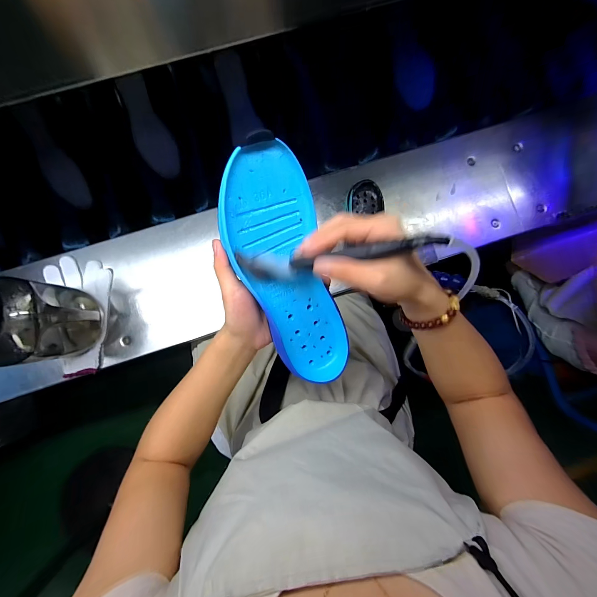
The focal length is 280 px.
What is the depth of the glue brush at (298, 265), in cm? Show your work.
Opposite edges: (237, 264), (448, 244)
Actual size across the line of sight ≈ 18.3 cm
Size in the image = √((448 - 237)² + (264 - 244)²) = 212 px
Distance from the camera = focal length · actual size / size in the image = 280 · 18.3 / 212 = 24.2 cm
